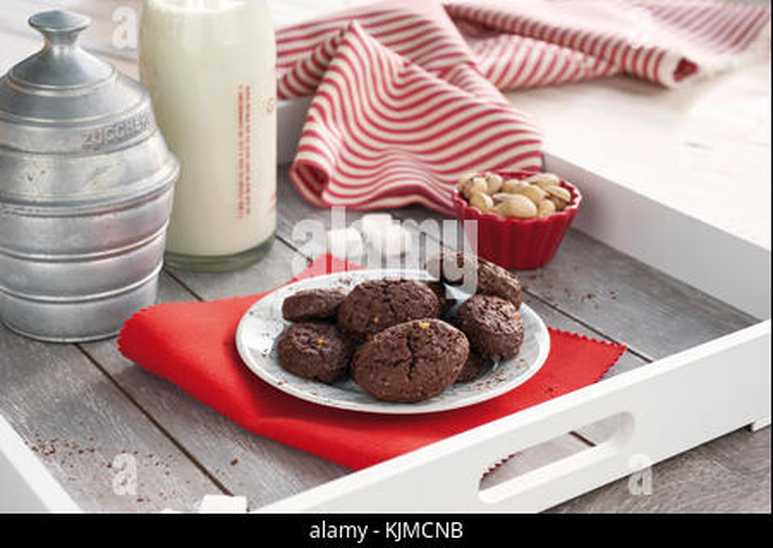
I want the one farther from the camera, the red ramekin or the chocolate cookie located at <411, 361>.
Measured from the camera, the farther of the red ramekin and the chocolate cookie located at <411, 361> is the red ramekin.
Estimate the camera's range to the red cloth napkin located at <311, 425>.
The camera is separated from the red cloth napkin located at <311, 425> by 0.839 m.
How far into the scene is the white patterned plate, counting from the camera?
The picture puts the white patterned plate at a depth of 0.865 m.
